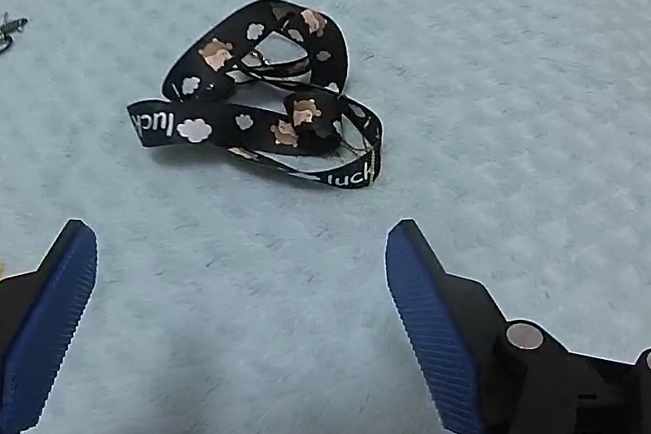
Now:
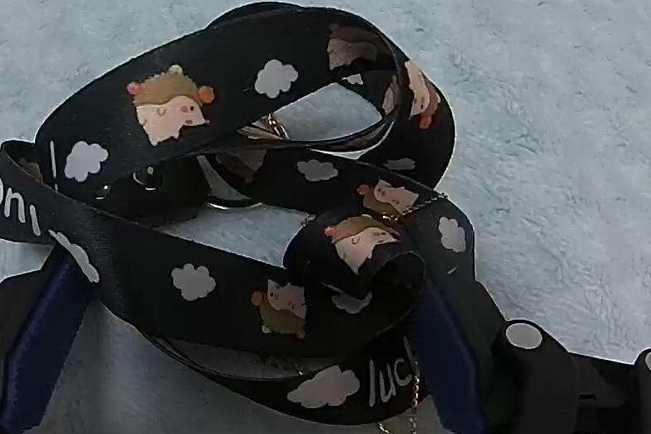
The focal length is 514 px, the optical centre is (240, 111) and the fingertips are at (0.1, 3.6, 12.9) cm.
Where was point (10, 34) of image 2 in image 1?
[112, 43]
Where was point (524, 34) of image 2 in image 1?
out of view
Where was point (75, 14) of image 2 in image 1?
[144, 28]
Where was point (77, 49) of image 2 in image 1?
[152, 42]
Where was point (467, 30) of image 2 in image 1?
out of view
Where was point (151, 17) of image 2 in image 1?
[186, 21]
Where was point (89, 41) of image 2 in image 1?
[157, 37]
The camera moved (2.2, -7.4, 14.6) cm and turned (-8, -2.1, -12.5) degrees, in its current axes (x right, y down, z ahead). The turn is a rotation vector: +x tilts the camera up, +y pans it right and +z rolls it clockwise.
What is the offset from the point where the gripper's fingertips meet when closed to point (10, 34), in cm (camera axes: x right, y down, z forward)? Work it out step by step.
Match in image 1: (112, 43)
Lens distortion: too large to triangulate
Estimated depth ≈ 15.2 cm
Right of the camera ≈ -7.4 cm
Down from the camera ≈ -2.5 cm
From the fingertips = (right, down, depth) - fingertips = (-7.4, -2.5, 15.2) - (0.1, 3.6, 12.9) = (-7.5, -6.1, 2.3) cm
Between the fingers? no
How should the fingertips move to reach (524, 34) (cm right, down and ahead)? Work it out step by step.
Match in image 1: out of view, so can't triangulate
Estimated depth ≈ 14.7 cm
Right of the camera ≈ 9.2 cm
Down from the camera ≈ -2.5 cm
From the fingertips = (right, down, depth) - fingertips = (9.2, -2.5, 14.7) - (0.1, 3.6, 12.9) = (9.1, -6.1, 1.8) cm
Between the fingers? no
